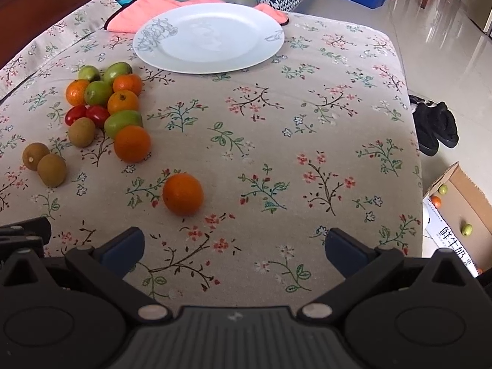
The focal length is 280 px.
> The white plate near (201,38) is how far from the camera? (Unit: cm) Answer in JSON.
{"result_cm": 35.7}
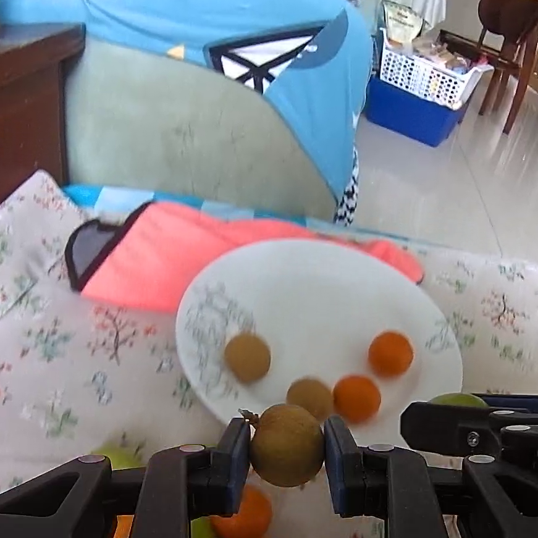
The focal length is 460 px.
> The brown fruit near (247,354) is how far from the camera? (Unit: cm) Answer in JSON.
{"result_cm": 28.1}
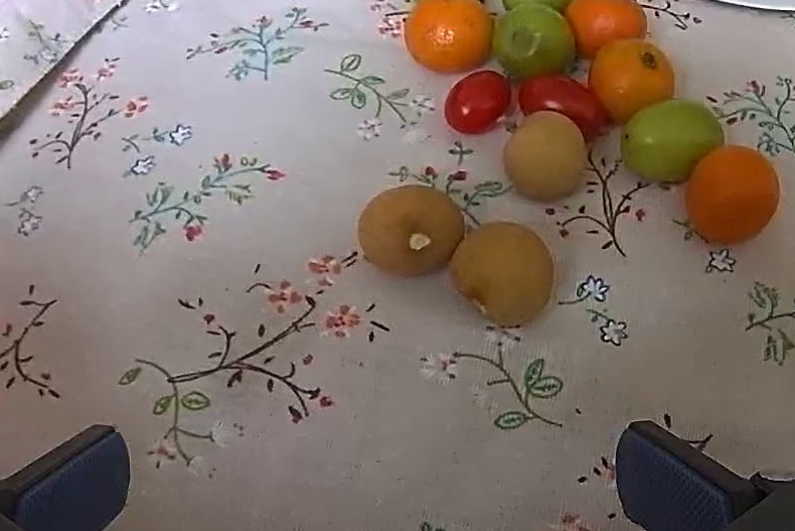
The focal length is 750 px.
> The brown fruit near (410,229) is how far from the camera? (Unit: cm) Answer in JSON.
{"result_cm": 21.2}
